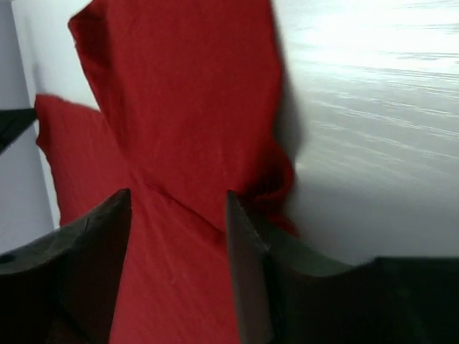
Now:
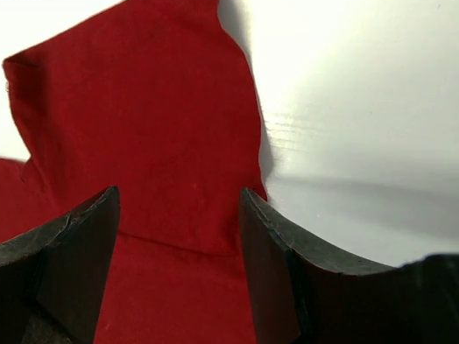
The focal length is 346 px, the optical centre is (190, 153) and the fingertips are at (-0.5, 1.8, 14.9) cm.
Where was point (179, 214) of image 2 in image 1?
[208, 182]
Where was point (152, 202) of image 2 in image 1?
[188, 166]
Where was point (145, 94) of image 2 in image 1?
[172, 37]
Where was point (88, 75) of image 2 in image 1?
[131, 21]
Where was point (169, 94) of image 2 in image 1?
[189, 33]
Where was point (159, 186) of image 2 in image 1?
[192, 148]
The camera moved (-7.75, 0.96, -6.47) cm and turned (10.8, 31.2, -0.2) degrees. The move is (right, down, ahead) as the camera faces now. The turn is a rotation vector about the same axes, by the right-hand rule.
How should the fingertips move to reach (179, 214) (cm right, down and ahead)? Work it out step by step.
Same point in image 1: (208, 182)
Lens distortion: small
Corrected for the turn = (208, 182) rotated by (-10.8, -31.2, 0.2) degrees = (0, 260)
Disparity in x = 0 - 179 = -179 px
Pixels from centre = 0 - 190 = -190 px
Depth = (focal length * move right - pixels from centre * move ahead) / disparity = (346 * (-7.75) - (-190) * (-6.47)) / (-179) = (-2681.5 - 1229.3) / (-179) = -3910.8 / (-179) = 21.8 cm
Right of the camera = (x - centre x) * depth / focal length = (179 - 190) * 21.8 / 346 = -0.7 cm
Down from the camera = (y - centre y) * depth / focal length = (214 - 153) * 21.8 / 346 = 3.8 cm
Offset = (right, down, depth) - fingertips = (-0.7, 3.8, 21.8) - (-0.5, 1.8, 14.9) = (-0.2, 2.0, 6.9) cm
If I closed now, would that point be between the fingertips? no
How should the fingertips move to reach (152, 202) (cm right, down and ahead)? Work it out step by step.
Same point in image 1: (188, 166)
Lens distortion: small
Corrected for the turn = (188, 166) rotated by (-10.8, -31.2, 0.2) degrees = (-26, 242)
Disparity in x = -26 - 152 = -178 px
Pixels from centre = -26 - 190 = -216 px
Depth = (focal length * move right - pixels from centre * move ahead) / disparity = (346 * (-7.75) - (-216) * (-6.47)) / (-178) = (-2681.5 - 1397.52) / (-178) = -4079.02 / (-178) = 22.9 cm
Right of the camera = (x - centre x) * depth / focal length = (152 - 190) * 22.9 / 346 = -2.5 cm
Down from the camera = (y - centre y) * depth / focal length = (202 - 153) * 22.9 / 346 = 3.2 cm
Offset = (right, down, depth) - fingertips = (-2.5, 3.2, 22.9) - (-0.5, 1.8, 14.9) = (-2.0, 1.4, 8.0) cm
If I closed now, would that point be between the fingertips? no
